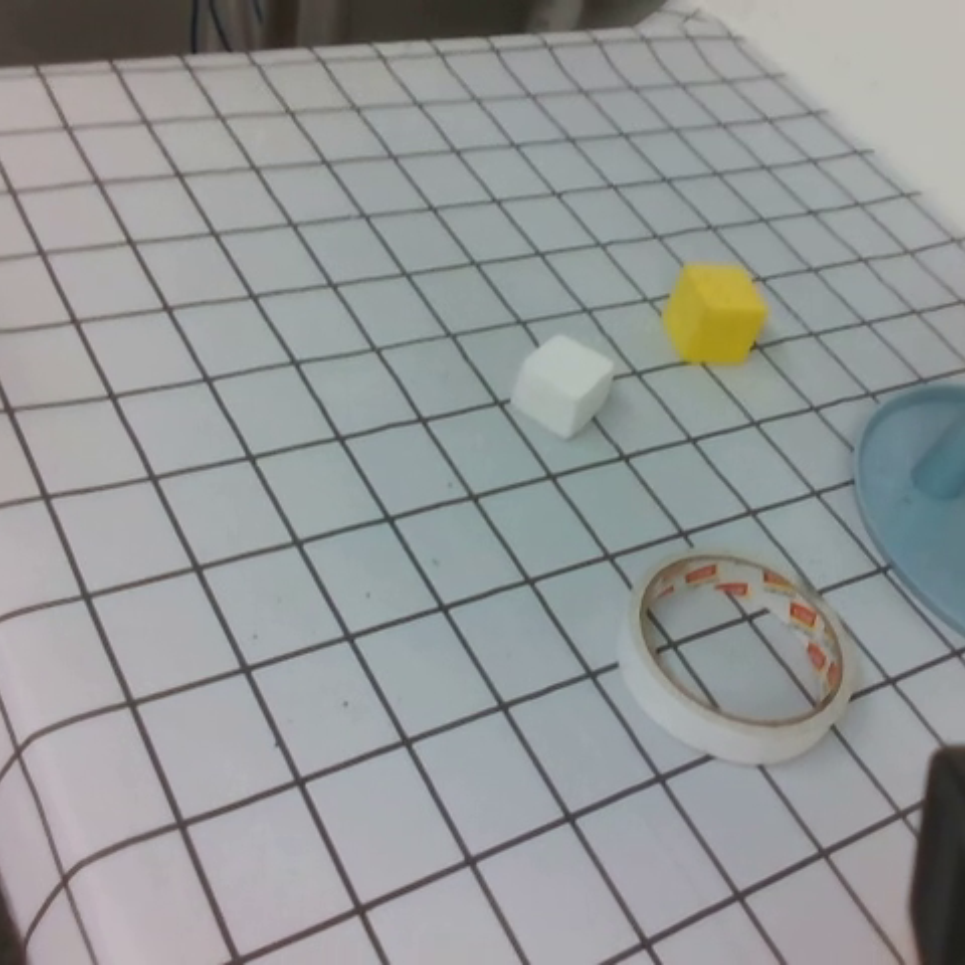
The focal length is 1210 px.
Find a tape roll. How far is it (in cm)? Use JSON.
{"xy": [738, 738], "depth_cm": 42.9}
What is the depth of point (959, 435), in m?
0.54
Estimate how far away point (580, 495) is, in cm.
51.6
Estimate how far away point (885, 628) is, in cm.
50.6
